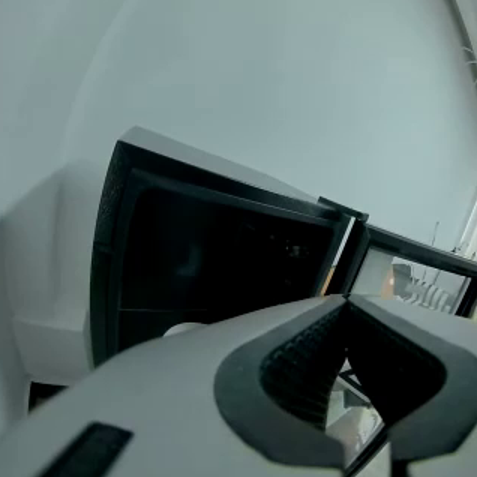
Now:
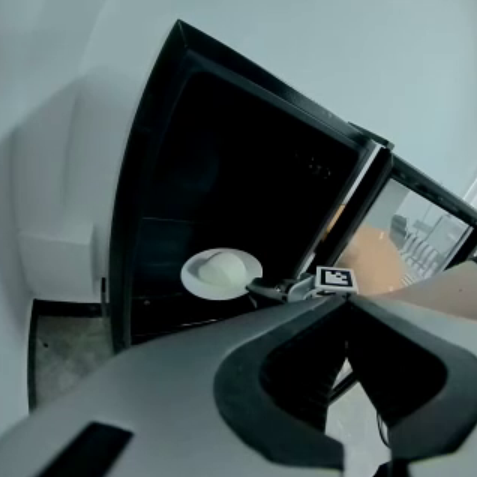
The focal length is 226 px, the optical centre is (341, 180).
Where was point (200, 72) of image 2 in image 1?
[149, 188]
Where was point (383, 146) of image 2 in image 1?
[357, 218]
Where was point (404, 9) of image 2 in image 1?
[368, 66]
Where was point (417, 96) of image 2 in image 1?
[397, 145]
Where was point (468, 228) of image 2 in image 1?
[466, 279]
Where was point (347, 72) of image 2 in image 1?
[322, 136]
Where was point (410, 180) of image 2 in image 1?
[390, 249]
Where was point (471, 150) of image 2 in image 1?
[462, 183]
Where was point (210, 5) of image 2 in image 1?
[179, 90]
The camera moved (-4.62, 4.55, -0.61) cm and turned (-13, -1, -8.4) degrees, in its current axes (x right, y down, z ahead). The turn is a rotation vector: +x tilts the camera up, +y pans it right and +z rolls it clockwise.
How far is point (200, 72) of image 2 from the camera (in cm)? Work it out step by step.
Same point in image 1: (149, 188)
Lens distortion: too large to triangulate
Depth ≈ 19.4 cm
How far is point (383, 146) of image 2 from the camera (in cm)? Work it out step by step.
Same point in image 1: (357, 218)
Lens distortion: small
Corrected for the turn = (357, 218) rotated by (13, 1, 8.4) degrees = (359, 169)
Parallax in x = 359 − 383 = -24 px
Pixels from centre = 359 − 341 = 18 px
Depth = (focal length × move right − pixels from centre × move ahead) ÷ parallax = (226 × (-4.62) − 18 × (-0.61)) ÷ (-24) = (-1044.12 − (-10.98)) ÷ (-24) = -1033.14 ÷ (-24) = 43.0 cm
